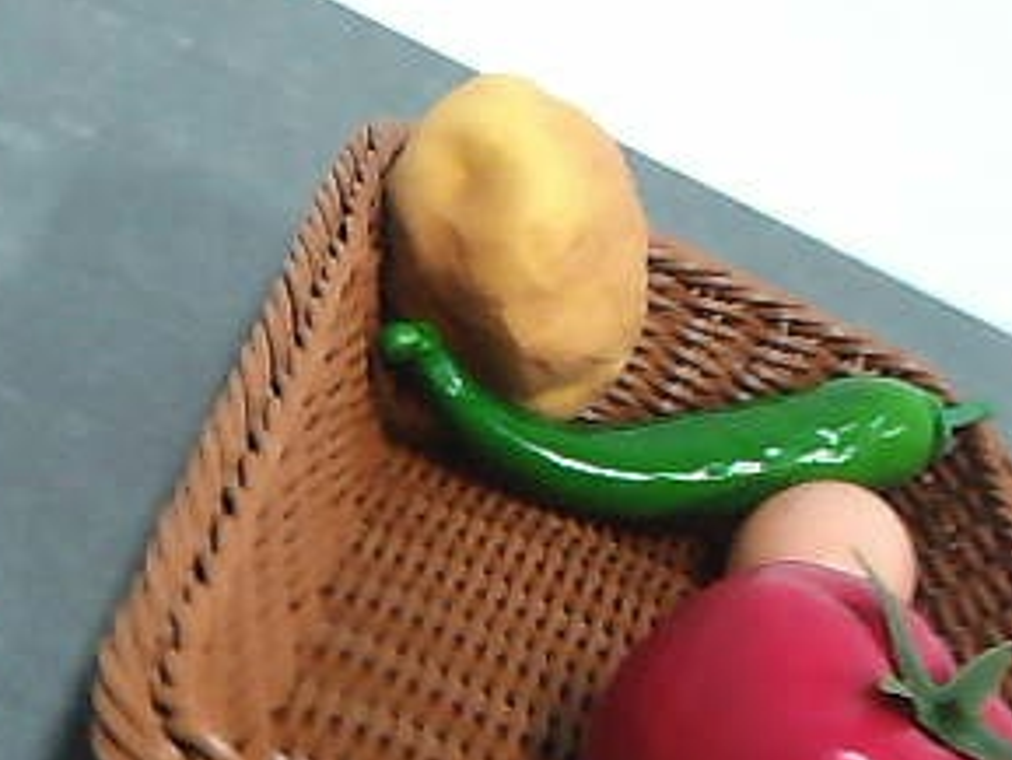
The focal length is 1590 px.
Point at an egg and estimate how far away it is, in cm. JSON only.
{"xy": [824, 523], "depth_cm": 38.0}
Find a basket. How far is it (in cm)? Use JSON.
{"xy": [365, 646], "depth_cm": 32.9}
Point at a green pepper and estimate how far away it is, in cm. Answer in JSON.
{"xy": [870, 429], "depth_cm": 41.0}
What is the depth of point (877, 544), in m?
0.378
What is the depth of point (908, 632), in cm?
27.4
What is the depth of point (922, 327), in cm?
70.1
